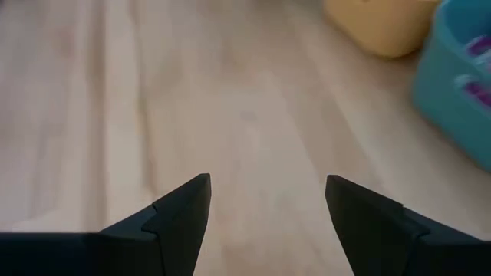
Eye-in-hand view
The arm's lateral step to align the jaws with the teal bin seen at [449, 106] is 13.8 cm to the right.
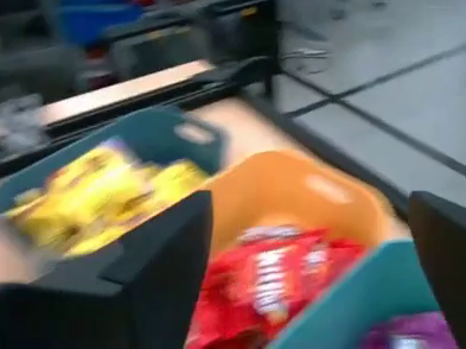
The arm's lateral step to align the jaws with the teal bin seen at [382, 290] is 6.4 cm to the right.
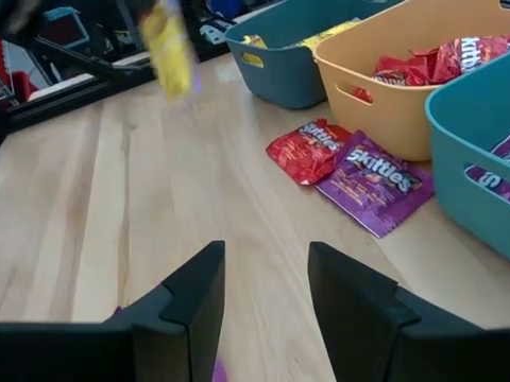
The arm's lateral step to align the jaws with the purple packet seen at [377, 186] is 9.8 cm to the right.
